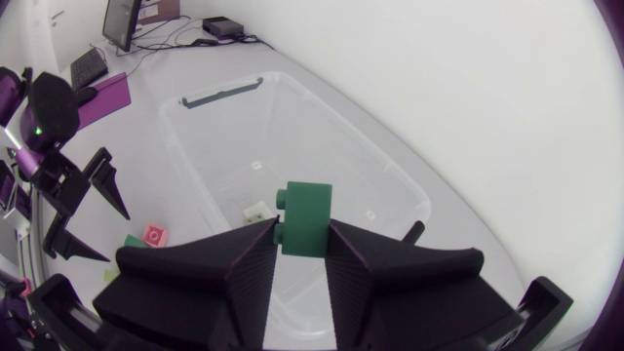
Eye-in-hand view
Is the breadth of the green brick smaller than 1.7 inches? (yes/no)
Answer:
Yes
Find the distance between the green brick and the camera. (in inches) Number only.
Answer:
4
